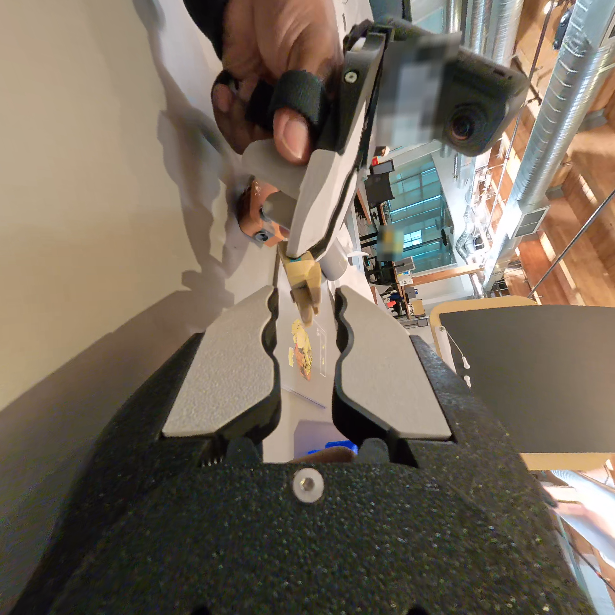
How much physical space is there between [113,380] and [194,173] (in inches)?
5.55

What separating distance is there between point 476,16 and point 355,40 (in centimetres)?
614.2

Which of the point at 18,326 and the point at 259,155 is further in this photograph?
the point at 259,155

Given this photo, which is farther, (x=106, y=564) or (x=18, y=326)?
(x=18, y=326)

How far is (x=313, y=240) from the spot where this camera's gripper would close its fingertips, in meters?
0.03

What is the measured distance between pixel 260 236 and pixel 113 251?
122 mm

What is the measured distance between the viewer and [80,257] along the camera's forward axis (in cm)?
10.4

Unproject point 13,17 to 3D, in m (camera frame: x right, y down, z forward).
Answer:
(-0.114, -0.113, 0.100)

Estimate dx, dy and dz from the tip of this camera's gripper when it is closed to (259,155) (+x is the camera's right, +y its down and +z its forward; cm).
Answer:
(-2.7, -7.7, 0.3)

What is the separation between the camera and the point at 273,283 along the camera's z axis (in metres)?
0.25

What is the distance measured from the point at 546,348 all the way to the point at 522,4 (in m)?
5.38

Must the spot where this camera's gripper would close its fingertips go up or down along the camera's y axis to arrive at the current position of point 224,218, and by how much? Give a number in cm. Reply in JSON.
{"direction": "up", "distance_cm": 5.9}

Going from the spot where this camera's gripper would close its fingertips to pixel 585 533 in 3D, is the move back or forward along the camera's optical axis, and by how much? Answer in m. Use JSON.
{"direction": "forward", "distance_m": 3.225}

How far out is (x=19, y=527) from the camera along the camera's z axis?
75 mm

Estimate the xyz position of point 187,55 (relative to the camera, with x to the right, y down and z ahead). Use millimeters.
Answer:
(-91, -191, 196)

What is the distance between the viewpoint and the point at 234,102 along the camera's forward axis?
0.571ft

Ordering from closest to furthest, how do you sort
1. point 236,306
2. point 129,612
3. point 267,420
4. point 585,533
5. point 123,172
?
point 129,612
point 267,420
point 236,306
point 123,172
point 585,533

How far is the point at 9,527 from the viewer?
0.07 metres

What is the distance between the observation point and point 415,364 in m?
0.08

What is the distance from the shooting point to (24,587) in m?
0.07

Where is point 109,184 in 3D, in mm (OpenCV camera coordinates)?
(-93, -58, 121)

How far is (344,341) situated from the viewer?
0.331 ft

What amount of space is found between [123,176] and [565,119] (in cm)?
396.6

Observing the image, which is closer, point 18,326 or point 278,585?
point 278,585

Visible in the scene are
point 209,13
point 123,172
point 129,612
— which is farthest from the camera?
point 209,13

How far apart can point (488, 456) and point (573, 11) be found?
148.24 inches

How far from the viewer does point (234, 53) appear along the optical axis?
6.41 inches
